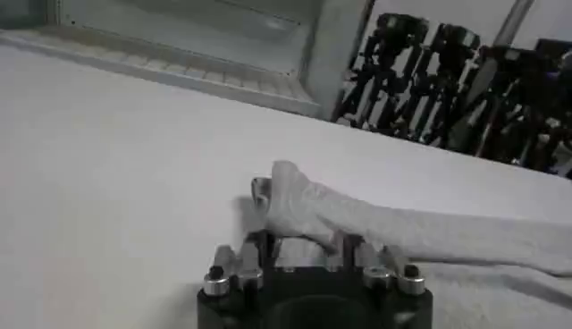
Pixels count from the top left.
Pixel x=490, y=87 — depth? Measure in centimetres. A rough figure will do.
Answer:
122 cm
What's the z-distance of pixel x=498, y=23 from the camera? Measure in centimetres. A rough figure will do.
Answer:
156 cm
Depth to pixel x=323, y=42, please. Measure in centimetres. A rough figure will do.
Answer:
101 cm
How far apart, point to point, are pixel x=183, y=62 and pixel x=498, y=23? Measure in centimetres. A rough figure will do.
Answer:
163 cm
